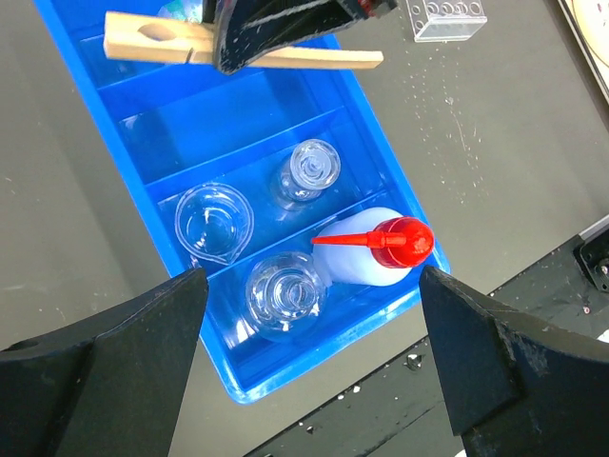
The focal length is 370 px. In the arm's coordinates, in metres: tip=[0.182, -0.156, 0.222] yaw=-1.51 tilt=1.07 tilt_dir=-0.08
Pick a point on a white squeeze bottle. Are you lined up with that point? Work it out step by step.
White squeeze bottle: pixel (371, 248)
Going straight down, the gripper lands at: (264, 286)
Offset right in the picture ≈ 0.054 m
Offset up in the picture ≈ 0.022 m
Picture right, in the arm's axes = (cos(yaw), sin(yaw)) = (cos(-1.51), sin(-1.51)) = (0.061, -0.998)
Picture up, in the arm's axes = (-sin(yaw), cos(yaw)) = (0.998, 0.061)
Move = offset right * picture right + offset up * picture up = 0.054 * (0.061, -0.998) + 0.022 * (0.998, 0.061) = (0.025, -0.053) m
New position = tip + move = (0.182, -0.156) + (0.025, -0.053) = (0.207, -0.209) m
Distance to move = sqrt(0.025^2 + (-0.053)^2) = 0.059 m
Lined up (within 0.02 m)? 0.059 >= 0.02, so no
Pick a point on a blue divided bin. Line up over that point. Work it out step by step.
Blue divided bin: pixel (183, 128)
Going straight down, the gripper lands at: (264, 286)
Offset right in the picture ≈ -0.074 m
Offset up in the picture ≈ 0.148 m
Picture right, in the arm's axes = (cos(yaw), sin(yaw)) = (cos(-1.51), sin(-1.51)) = (0.061, -0.998)
Picture up, in the arm's axes = (-sin(yaw), cos(yaw)) = (0.998, 0.061)
Move = offset right * picture right + offset up * picture up = -0.074 * (0.061, -0.998) + 0.148 * (0.998, 0.061) = (0.143, 0.083) m
New position = tip + move = (0.182, -0.156) + (0.143, 0.083) = (0.325, -0.073) m
Distance to move = sqrt(0.143^2 + 0.083^2) = 0.165 m
Lined up already (within 0.02 m)? 0.165 >= 0.02, so no
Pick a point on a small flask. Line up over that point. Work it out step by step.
Small flask: pixel (311, 168)
Going straight down, the gripper lands at: (264, 286)
Offset right in the picture ≈ 0.028 m
Offset up in the picture ≈ 0.086 m
Picture right, in the arm's axes = (cos(yaw), sin(yaw)) = (cos(-1.51), sin(-1.51)) = (0.061, -0.998)
Picture up, in the arm's axes = (-sin(yaw), cos(yaw)) = (0.998, 0.061)
Move = offset right * picture right + offset up * picture up = 0.028 * (0.061, -0.998) + 0.086 * (0.998, 0.061) = (0.088, -0.023) m
New position = tip + move = (0.182, -0.156) + (0.088, -0.023) = (0.270, -0.179) m
Distance to move = sqrt(0.088^2 + (-0.023)^2) = 0.091 m
Lined up already (within 0.02 m)? 0.091 >= 0.02, so no
